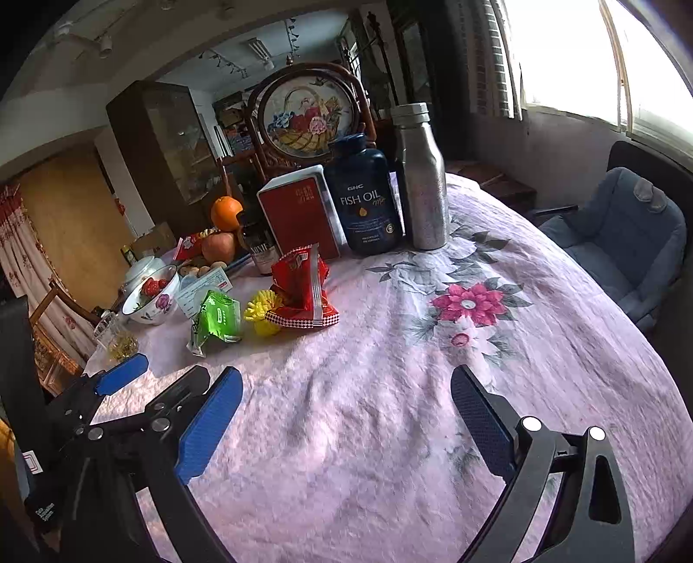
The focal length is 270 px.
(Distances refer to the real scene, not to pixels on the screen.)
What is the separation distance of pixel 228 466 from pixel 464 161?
165.5cm

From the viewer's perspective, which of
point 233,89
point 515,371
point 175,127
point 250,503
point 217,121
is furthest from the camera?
point 217,121

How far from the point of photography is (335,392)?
244mm

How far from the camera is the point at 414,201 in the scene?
353mm

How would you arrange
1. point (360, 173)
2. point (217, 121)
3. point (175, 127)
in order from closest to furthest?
point (360, 173) < point (175, 127) < point (217, 121)

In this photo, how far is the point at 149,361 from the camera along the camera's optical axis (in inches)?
13.69

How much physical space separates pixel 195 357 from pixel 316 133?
0.49 m

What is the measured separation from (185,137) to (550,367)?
127.93 inches

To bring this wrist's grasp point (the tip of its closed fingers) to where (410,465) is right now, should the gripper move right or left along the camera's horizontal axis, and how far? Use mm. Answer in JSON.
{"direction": "right", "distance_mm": 47}

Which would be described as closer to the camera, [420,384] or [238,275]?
[420,384]

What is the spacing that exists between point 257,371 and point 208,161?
134.59 inches

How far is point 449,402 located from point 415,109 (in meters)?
0.33

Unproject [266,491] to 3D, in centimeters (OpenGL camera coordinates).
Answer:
(-7.0, -16.9, -17.7)

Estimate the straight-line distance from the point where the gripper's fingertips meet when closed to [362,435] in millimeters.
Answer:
112

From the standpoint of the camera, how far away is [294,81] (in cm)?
41.5

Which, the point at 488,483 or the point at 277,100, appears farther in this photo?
the point at 277,100

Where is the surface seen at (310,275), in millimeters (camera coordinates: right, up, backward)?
(-43, 22, -306)

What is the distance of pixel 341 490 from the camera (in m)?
0.17

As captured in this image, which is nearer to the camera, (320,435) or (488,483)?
(488,483)

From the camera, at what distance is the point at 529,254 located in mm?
291

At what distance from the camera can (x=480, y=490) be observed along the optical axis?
0.14 m

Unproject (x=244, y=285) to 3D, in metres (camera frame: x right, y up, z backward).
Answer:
(-0.181, 0.017, -0.443)

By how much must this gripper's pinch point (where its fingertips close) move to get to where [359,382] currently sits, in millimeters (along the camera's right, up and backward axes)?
(10, -47, -118)

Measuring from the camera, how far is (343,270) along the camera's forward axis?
1.311ft

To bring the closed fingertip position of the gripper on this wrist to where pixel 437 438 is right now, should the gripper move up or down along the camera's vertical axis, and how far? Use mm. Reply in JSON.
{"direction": "down", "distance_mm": 77}

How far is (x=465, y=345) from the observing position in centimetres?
23.7

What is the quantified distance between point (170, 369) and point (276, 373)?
197 millimetres
